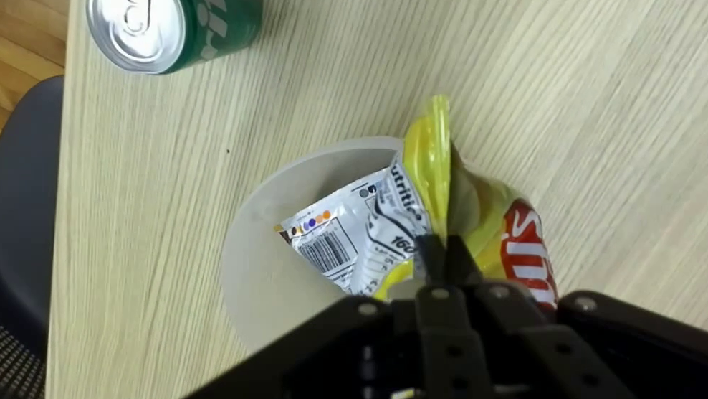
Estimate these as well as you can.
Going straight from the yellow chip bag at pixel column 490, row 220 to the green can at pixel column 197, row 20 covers 172 mm.
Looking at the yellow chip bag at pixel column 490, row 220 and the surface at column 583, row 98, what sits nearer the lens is the yellow chip bag at pixel column 490, row 220.
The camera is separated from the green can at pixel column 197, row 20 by 257 mm.
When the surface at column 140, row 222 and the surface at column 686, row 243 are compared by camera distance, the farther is the surface at column 140, row 222.
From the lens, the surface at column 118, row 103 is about 394 mm away.
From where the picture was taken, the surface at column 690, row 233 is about 344 mm away.
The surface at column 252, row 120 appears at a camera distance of 377 mm.
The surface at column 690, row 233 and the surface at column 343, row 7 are 266 mm apart.
